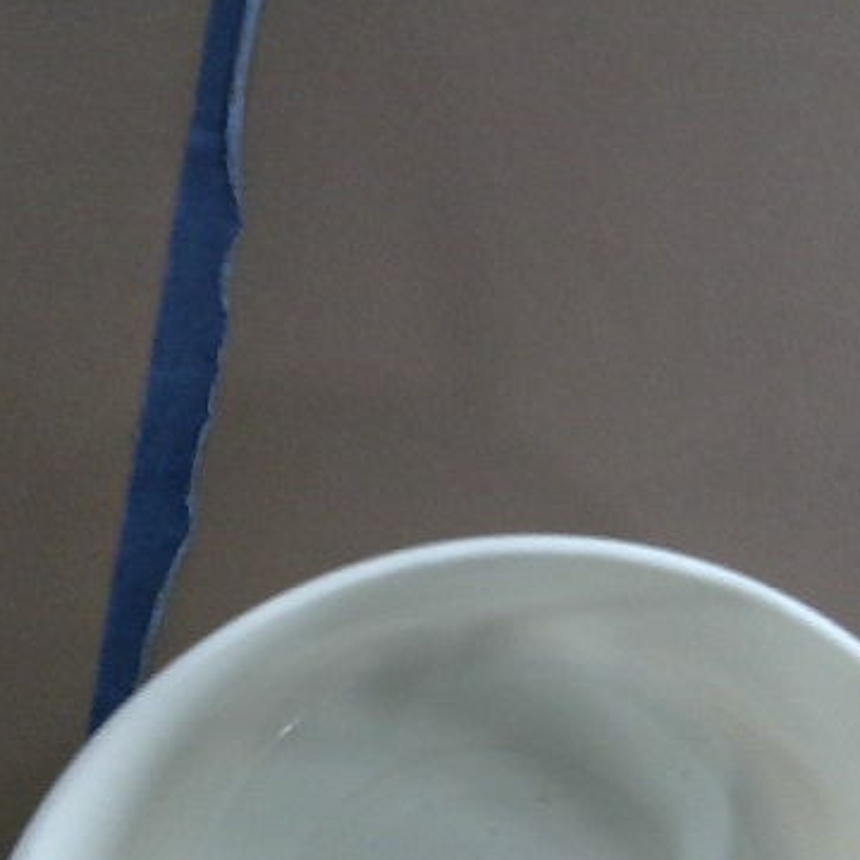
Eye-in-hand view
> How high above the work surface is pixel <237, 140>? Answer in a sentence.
Relative to the work surface, the height of pixel <237, 140> is 0.0 centimetres.
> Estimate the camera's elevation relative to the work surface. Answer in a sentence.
The lens's height over the work surface is 16.3 centimetres.
